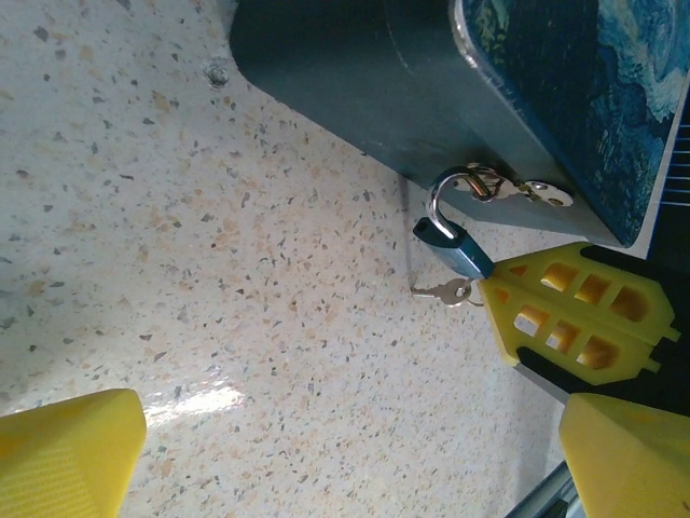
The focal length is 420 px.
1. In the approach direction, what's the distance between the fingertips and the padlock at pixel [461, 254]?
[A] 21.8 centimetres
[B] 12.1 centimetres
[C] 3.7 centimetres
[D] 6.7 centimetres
[D] 6.7 centimetres
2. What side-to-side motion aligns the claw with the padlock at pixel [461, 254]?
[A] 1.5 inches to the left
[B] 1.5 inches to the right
[B] 1.5 inches to the right
